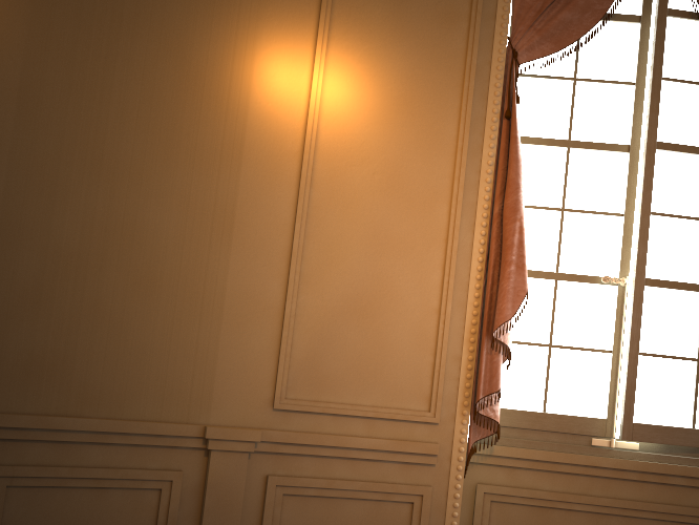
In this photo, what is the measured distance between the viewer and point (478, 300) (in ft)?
13.0

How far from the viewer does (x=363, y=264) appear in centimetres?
394

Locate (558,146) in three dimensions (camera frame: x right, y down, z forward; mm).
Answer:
(969, -539, 4256)

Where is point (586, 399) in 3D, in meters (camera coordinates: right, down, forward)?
(1.07, 0.62, 4.10)

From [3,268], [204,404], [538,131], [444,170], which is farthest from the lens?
[538,131]

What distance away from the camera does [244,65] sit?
12.7 feet

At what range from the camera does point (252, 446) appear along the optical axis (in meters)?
3.71

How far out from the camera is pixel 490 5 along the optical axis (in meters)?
4.11

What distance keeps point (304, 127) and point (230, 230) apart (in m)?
0.54

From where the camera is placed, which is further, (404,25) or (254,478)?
(404,25)

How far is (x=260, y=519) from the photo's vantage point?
3.77 meters

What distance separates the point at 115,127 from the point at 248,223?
2.01 feet

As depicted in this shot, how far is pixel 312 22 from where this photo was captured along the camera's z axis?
3977 millimetres

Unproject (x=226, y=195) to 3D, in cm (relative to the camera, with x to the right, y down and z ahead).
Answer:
(-49, -27, 381)

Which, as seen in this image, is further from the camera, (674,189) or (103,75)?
(674,189)

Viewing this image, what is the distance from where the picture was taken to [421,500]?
12.7 feet

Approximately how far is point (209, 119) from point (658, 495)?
251cm

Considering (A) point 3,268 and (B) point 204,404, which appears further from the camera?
(B) point 204,404

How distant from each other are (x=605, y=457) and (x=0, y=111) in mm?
2785

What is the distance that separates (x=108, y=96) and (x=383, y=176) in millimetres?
1129

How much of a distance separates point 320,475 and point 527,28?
83.7 inches

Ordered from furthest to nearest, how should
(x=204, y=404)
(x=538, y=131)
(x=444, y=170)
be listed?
(x=538, y=131) → (x=444, y=170) → (x=204, y=404)

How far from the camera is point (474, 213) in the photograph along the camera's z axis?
4.02m
